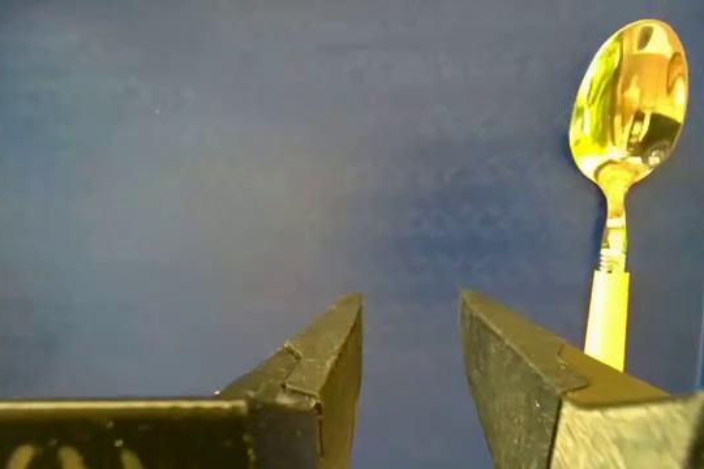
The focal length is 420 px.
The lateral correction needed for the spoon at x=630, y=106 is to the right.
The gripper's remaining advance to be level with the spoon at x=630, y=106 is 3.1 in.
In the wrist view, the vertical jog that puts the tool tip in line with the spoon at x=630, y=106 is 1.8 in up.
